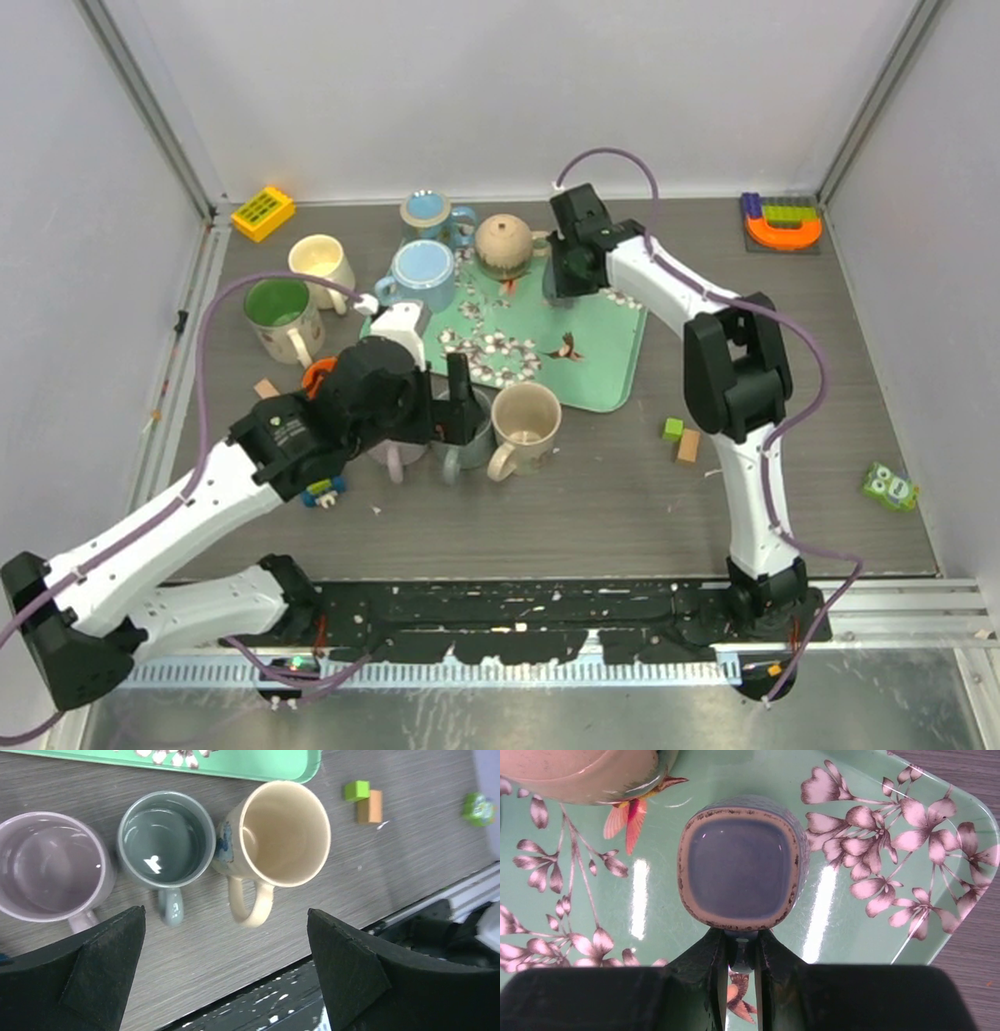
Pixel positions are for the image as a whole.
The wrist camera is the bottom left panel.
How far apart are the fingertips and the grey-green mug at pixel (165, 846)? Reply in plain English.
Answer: The grey-green mug at pixel (165, 846) is 209 mm away.
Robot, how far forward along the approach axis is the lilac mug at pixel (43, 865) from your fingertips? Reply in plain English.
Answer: About 117 mm, forward only.
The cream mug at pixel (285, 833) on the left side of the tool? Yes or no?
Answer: No
